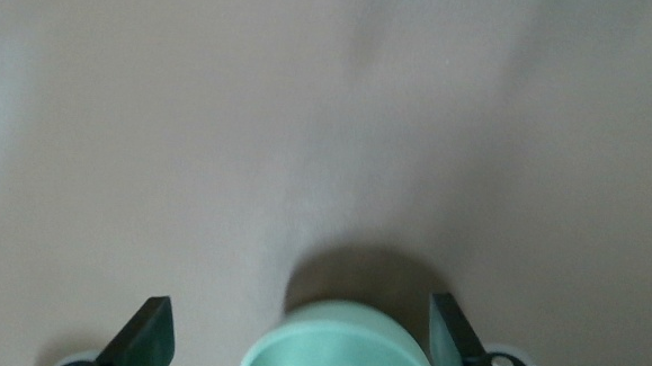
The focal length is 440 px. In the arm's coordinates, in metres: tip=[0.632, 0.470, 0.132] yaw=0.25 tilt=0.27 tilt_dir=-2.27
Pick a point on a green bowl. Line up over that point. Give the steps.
Green bowl: pixel (336, 354)
Spot straight below the gripper: (357, 182)
Offset right in the image: about -0.012 m
Offset up in the image: about -0.125 m
Image right, in the arm's axes = (cos(yaw), sin(yaw)) = (cos(0.25), sin(0.25)) = (0.969, 0.247)
Image up, in the arm's axes = (-sin(yaw), cos(yaw)) = (-0.247, 0.969)
Move = offset right * image right + offset up * image up = -0.012 * (0.969, 0.247) + (-0.125) * (-0.247, 0.969) = (0.019, -0.124) m
New position = tip + move = (0.632, 0.470) + (0.019, -0.124) = (0.651, 0.346) m
Distance to move = sqrt(0.019^2 + (-0.124)^2) = 0.125 m
Lined up before the move (within 0.02 m)? 0.125 >= 0.02, so no
